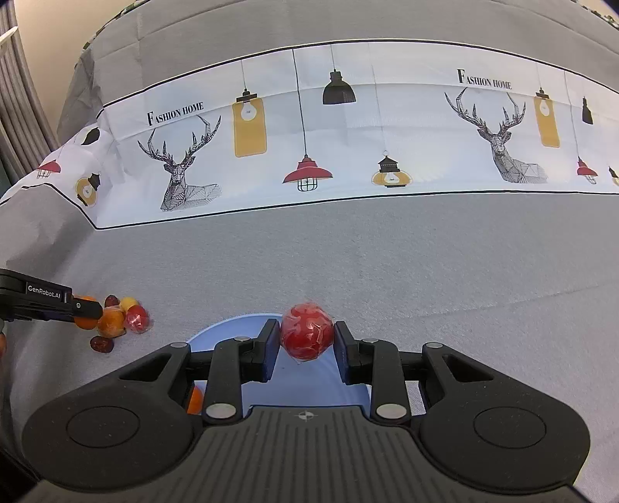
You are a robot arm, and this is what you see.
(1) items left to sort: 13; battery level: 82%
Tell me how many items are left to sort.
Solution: There are 13 items left to sort.
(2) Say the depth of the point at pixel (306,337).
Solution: Roughly 13.4 cm.
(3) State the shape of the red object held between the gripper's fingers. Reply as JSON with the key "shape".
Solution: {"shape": "round"}
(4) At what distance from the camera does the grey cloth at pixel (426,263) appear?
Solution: It's roughly 32.0 cm from the lens.
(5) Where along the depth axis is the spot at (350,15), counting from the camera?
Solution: It's about 37.9 cm away.
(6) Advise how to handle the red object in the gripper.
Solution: Grip gently and lower slowly.
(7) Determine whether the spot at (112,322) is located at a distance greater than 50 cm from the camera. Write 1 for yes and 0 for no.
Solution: 0
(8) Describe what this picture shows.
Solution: A black gripper holds a shiny red round object above a blue plate on a grey cloth, with another gripper near some small fruit-like items at the left and a white strip printed with deer and lamps behind.
